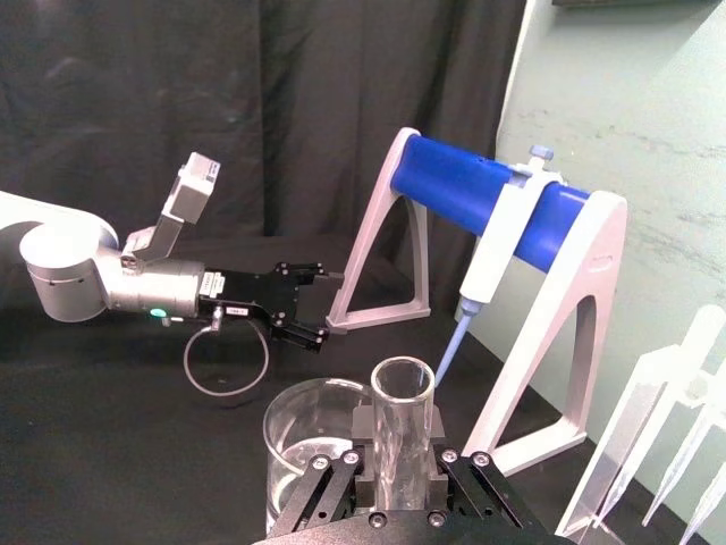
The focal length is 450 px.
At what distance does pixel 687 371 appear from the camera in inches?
11.28

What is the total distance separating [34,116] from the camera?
0.69m

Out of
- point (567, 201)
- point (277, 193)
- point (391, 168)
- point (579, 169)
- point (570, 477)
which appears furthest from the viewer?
point (277, 193)

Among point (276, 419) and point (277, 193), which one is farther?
point (277, 193)

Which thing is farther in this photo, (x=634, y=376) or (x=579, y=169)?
(x=579, y=169)

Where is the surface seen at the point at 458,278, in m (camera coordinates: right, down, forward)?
(0.240, 0.013, 1.113)

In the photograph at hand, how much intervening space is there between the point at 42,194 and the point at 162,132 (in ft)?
0.74

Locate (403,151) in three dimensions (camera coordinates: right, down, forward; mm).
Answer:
(51, -151, 553)

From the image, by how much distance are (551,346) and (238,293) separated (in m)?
0.72

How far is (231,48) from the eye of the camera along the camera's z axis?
2.411 feet

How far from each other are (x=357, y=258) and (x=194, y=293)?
0.752ft

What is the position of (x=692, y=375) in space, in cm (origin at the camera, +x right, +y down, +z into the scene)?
(21.3, 6.6, 28.5)

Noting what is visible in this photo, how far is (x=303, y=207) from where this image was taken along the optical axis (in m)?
0.93

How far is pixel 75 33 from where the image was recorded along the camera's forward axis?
2.154ft

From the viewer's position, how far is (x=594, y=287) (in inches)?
14.07

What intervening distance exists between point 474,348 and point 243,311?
0.34 metres

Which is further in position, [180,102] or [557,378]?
[557,378]

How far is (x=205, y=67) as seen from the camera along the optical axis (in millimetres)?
735

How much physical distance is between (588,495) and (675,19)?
0.68 m

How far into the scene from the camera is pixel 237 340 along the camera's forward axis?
574 mm

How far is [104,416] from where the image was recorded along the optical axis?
439 mm

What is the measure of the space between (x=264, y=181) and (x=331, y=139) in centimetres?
15.5

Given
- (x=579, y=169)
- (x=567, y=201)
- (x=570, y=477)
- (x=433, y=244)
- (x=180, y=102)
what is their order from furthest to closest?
(x=433, y=244) → (x=579, y=169) → (x=180, y=102) → (x=570, y=477) → (x=567, y=201)
